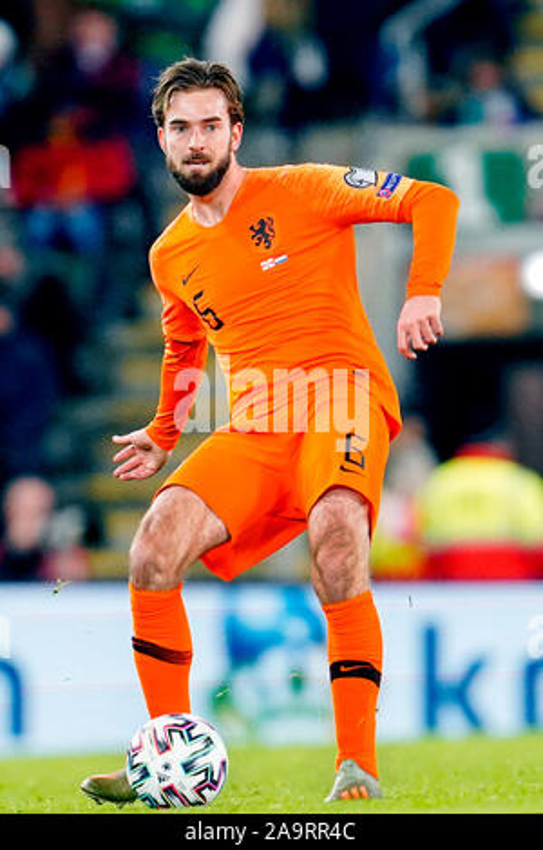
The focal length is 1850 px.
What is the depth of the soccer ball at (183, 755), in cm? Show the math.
Edges: (126, 761), (228, 761)
True size ≈ 30.2 cm
Size in the image = 228 − 126 = 102 px
Distance = focal length × true size ÷ size in the image = 1850 × 30.2 ÷ 102 = 547.7 cm
